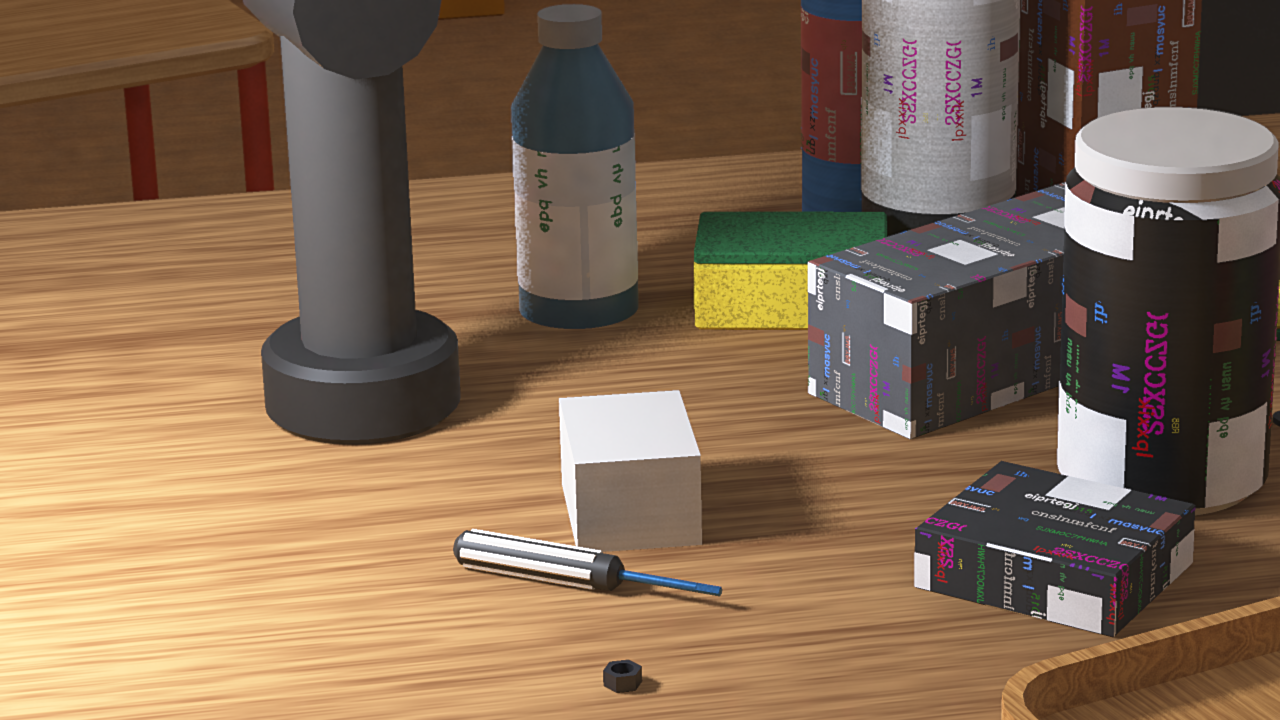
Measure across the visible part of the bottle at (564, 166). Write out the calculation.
Actual size ≈ 5.7 cm
Endpoints: (513, 168), (634, 164)
Size in pixels = √((634 - 513)² + (168 - 164)²) = 121 px
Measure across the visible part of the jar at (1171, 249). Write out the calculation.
Actual size ≈ 16.0 cm
Endpoints: (1164, 496), (1176, 108)
Size in pixels = √((1176 - 1164)² + (496 - 108)²) = 388 px
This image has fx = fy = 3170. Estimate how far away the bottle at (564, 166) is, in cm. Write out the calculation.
Depth = focal length · actual size / size in pixels = 3170 · 5.7 / 121 = 149.3 cm
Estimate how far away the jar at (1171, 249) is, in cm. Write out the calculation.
Depth = focal length · actual size / size in pixels = 3170 · 16.0 / 388 = 130.7 cm
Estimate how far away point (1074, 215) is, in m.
1.282
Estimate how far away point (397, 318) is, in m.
1.395
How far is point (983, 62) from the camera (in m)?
1.509
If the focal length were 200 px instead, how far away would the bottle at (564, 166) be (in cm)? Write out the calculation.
Depth = focal length · actual size / size in pixels = 200 · 5.7 / 121 = 9.4 cm
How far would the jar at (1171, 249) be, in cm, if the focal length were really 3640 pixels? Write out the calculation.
Depth = focal length · actual size / size in pixels = 3640 · 16.0 / 388 = 150.1 cm
